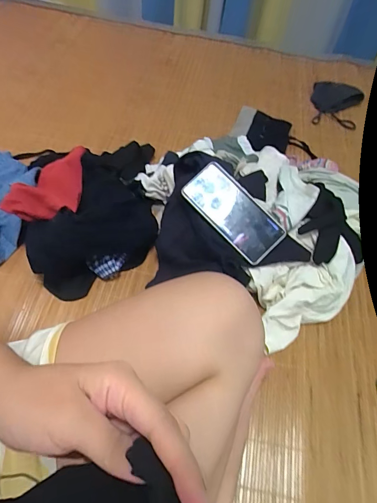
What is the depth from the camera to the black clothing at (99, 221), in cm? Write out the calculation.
Opposite edges: (154, 149), (43, 286)
Actual size across the line of sight ≈ 29.9 cm
Size in the image = √((154 − 43)² + (286 − 149)²) = 176 px
Focal length ≈ 340 px
Distance from the camera = focal length × actual size / size in the image = 340 × 29.9 / 176 = 57.8 cm
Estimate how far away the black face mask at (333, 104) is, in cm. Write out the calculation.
Opposite edges: (310, 98), (364, 98)
Actual size across the line of sight ≈ 14.1 cm
Size in the image = 364 − 310 = 54 px
Distance from the camera = focal length × actual size / size in the image = 340 × 14.1 / 54 = 88.8 cm
